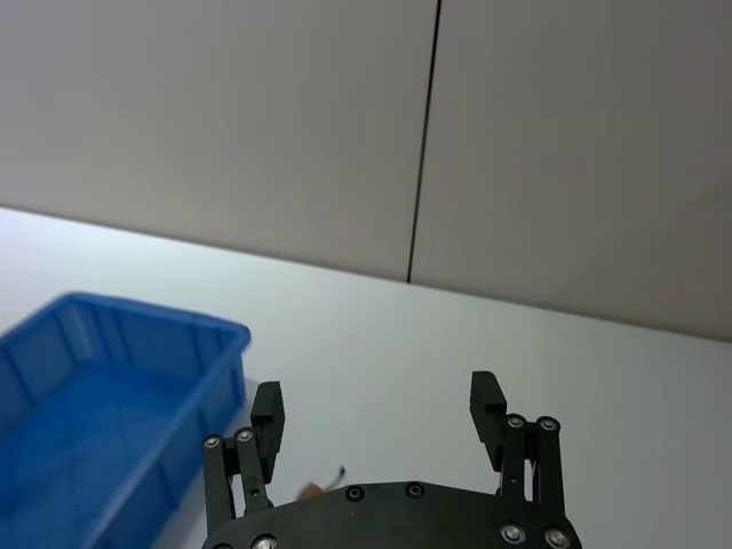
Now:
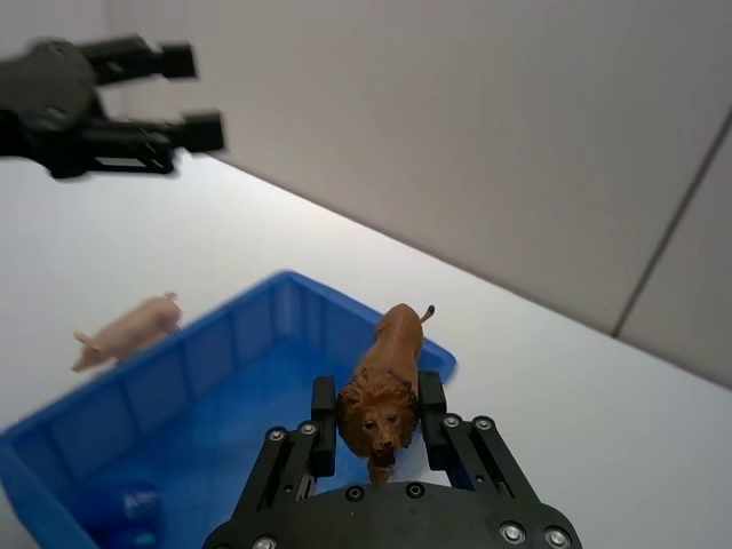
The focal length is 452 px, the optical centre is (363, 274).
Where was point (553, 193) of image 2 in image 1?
[322, 171]
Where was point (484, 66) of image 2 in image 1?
[233, 68]
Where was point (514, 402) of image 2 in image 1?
[323, 357]
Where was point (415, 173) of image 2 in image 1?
[201, 177]
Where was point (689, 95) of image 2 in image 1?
[394, 71]
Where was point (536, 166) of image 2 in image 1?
[302, 150]
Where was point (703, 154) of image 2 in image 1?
[418, 117]
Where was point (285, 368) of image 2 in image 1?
[92, 391]
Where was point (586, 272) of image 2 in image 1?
[368, 234]
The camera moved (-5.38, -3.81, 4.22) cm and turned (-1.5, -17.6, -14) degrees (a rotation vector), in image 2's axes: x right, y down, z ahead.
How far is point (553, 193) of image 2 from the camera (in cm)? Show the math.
Same point in image 1: (322, 171)
Lens distortion: small
Without the rotation = (322, 171) rotated by (1.5, 17.6, 14) degrees = (490, 166)
Disparity in x = 490 - 553 = -63 px
Pixels from centre = 490 - 363 = 127 px
Depth = (focal length * move right - pixels from centre * move ahead) / disparity = (452 * (-5.38) - 127 * 4.22) / (-63) = (-2431.76 - 535.94) / (-63) = -2967.7 / (-63) = 47.1 cm
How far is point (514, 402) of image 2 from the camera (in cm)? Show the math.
Same point in image 1: (323, 357)
Lens distortion: small
Without the rotation = (323, 357) rotated by (1.5, 17.6, 14) degrees = (444, 351)
Disparity in x = 444 - 514 = -70 px
Pixels from centre = 444 - 363 = 81 px
Depth = (focal length * move right - pixels from centre * move ahead) / disparity = (452 * (-5.38) - 81 * 4.22) / (-70) = (-2431.76 - 341.82) / (-70) = -2773.58 / (-70) = 39.6 cm
